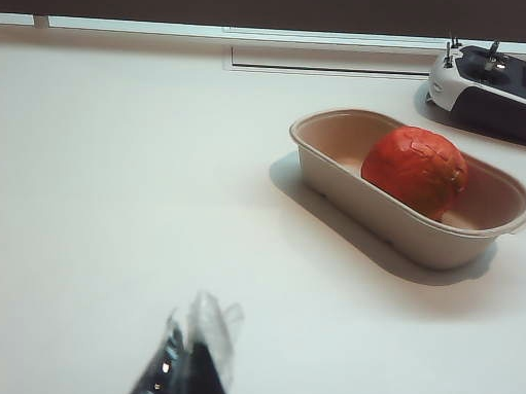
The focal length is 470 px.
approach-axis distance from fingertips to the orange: 229 mm
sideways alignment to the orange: right 140 mm
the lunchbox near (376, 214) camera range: 342 mm
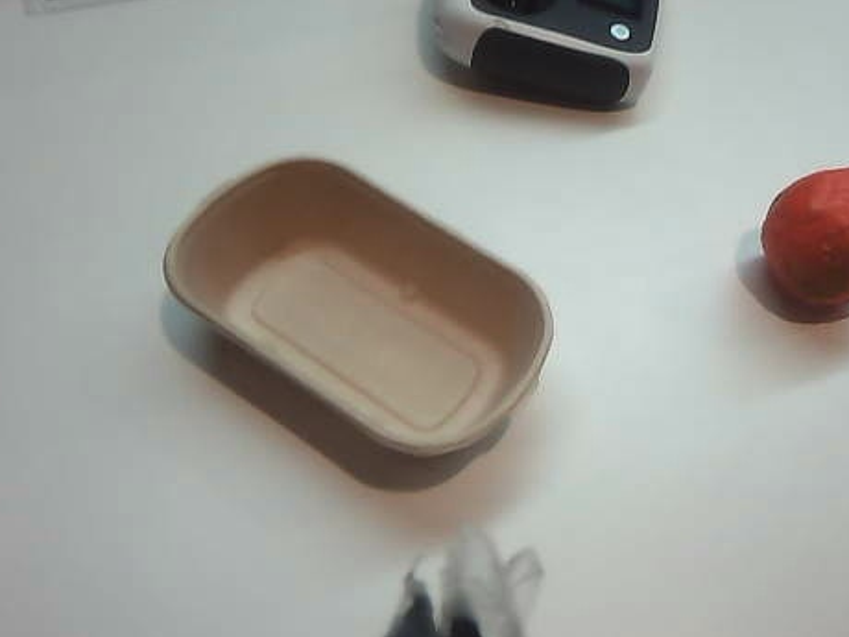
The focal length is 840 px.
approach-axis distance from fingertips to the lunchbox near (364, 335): 309 mm
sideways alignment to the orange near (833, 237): right 168 mm
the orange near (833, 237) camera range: 430 mm
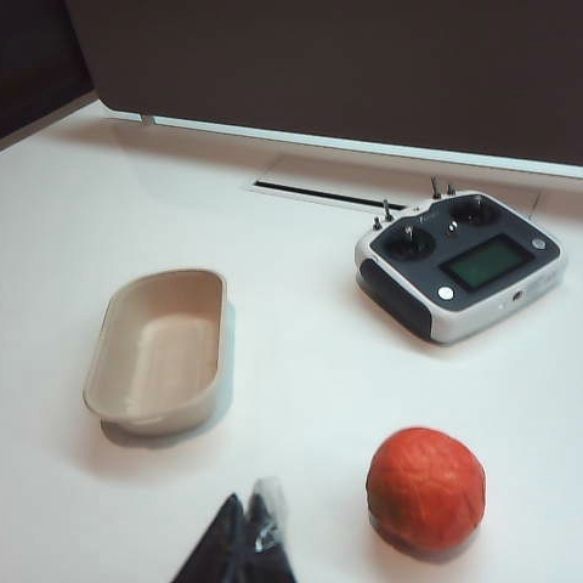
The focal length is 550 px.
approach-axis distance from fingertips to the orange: 159 mm
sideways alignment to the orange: right 81 mm
